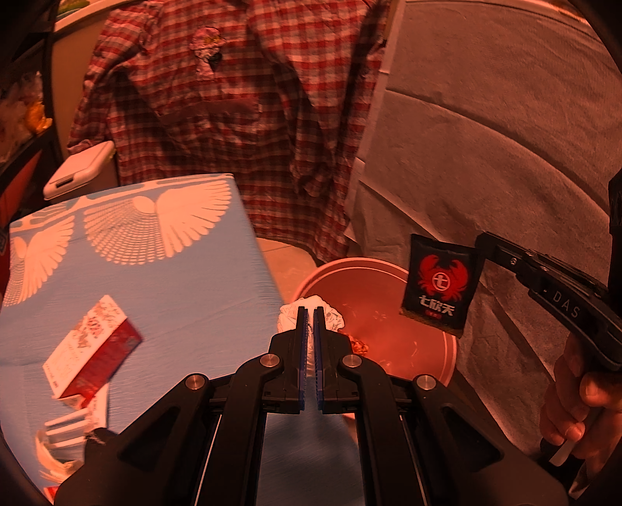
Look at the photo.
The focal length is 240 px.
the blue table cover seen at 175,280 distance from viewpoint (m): 0.242
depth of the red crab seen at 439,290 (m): 0.190
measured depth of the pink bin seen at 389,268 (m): 0.379
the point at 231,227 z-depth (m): 0.310
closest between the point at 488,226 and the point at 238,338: point at 238,338
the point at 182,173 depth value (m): 0.638
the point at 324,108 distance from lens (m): 0.383
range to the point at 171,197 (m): 0.334
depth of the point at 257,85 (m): 0.442
